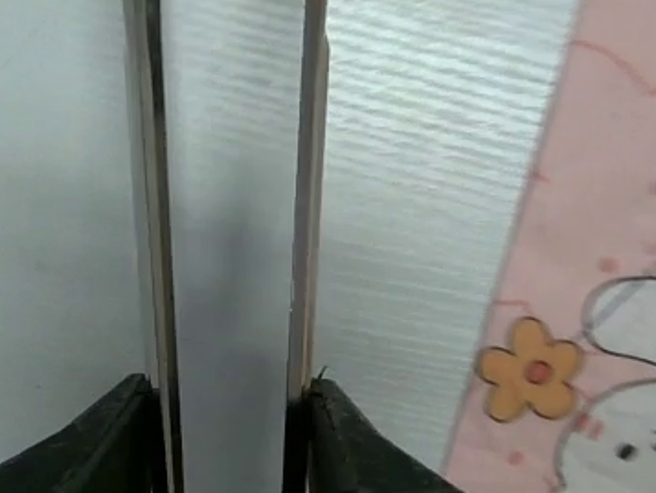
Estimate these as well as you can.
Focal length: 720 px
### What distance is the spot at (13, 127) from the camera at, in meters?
Close to 0.166 meters.

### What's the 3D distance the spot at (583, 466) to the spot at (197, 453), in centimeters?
It's about 9.8 centimeters.

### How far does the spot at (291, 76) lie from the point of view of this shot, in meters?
That's 0.170 meters.

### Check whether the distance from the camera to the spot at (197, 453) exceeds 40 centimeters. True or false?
false

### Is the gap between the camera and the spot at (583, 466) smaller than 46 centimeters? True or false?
true

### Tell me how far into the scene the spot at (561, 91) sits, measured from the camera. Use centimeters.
Maybe 17.5 centimeters.

